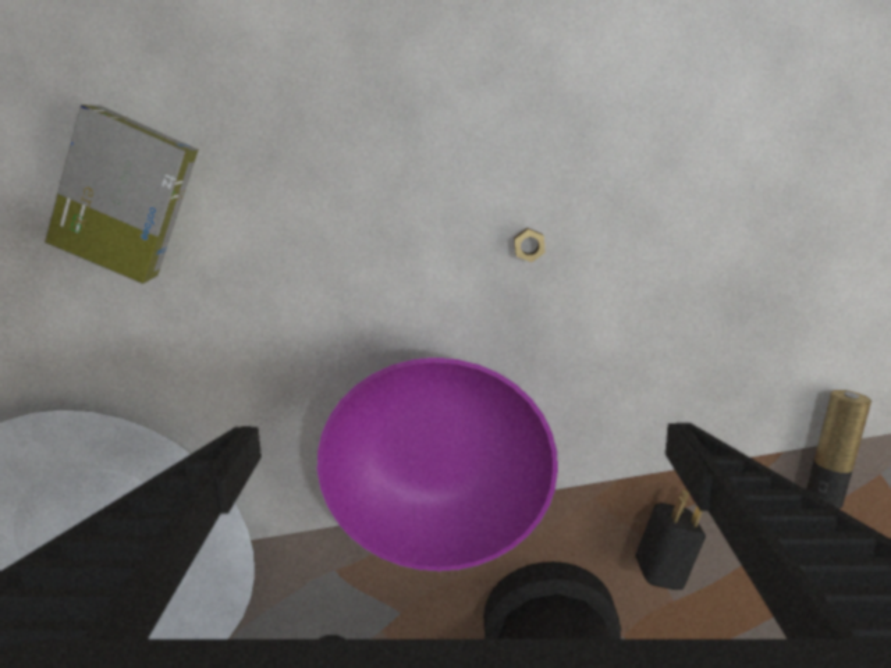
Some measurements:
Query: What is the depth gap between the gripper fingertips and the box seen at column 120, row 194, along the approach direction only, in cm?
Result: Close to 19.1 cm.
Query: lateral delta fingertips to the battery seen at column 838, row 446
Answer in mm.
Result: 222 mm right or so.
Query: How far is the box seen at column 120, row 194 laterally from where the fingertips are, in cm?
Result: Close to 17.7 cm left.
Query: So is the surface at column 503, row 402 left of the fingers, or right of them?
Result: The answer is right.
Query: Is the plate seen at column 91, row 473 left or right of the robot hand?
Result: I'm going with left.
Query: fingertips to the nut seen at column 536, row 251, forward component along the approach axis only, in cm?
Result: Something like 20.8 cm.
